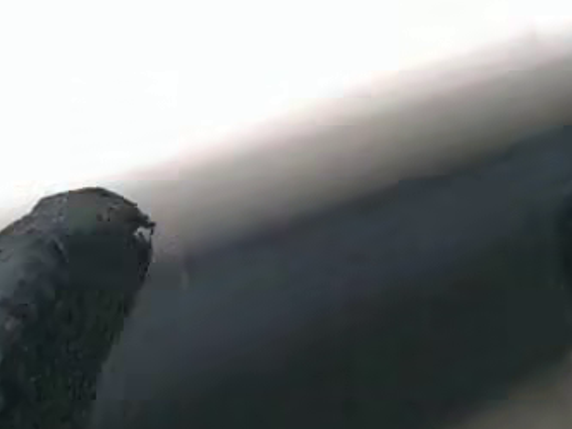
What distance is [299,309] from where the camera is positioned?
0.655 feet

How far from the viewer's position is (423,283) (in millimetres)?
208

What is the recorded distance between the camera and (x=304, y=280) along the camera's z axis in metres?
0.201

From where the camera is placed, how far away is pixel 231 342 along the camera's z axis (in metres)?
0.193

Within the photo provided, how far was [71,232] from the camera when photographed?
82mm

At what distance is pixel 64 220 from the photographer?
0.276 feet

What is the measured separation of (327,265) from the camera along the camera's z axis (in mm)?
205

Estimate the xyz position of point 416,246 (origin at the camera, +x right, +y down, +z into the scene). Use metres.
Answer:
(0.039, 0.009, 0.210)

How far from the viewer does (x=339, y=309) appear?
20.2 centimetres

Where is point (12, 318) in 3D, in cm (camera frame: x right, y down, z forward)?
(-2.5, 1.0, 6.7)

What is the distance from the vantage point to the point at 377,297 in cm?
20.5
